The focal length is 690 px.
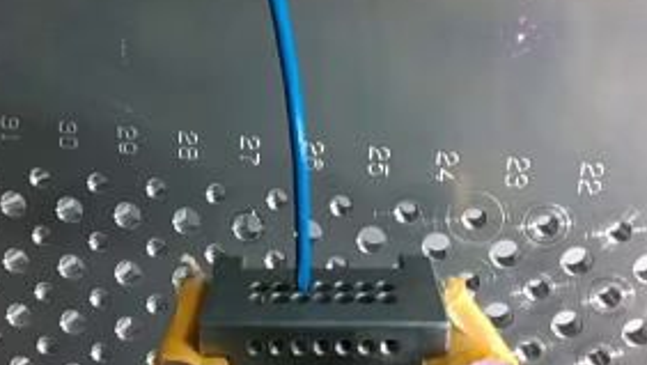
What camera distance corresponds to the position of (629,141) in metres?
0.20

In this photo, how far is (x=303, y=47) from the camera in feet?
0.67

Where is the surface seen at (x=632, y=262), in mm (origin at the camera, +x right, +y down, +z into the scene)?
(90, 23, 202)

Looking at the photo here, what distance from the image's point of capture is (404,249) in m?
0.21

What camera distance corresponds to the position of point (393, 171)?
0.21 metres

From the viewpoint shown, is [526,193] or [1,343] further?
[1,343]

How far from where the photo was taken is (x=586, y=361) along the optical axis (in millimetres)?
211

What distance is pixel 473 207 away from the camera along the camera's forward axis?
0.21m

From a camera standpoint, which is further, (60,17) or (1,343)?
(1,343)

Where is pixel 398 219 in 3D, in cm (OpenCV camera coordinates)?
(2.3, 1.1, 21.1)

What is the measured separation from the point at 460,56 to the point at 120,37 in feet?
0.34

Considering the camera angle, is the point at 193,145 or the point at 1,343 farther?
the point at 1,343

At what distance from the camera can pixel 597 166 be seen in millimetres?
198

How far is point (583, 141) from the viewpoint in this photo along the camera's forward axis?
198mm

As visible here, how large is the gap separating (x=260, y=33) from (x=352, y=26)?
0.03 metres

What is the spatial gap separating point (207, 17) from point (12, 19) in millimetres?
63

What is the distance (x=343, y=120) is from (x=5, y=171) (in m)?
0.11
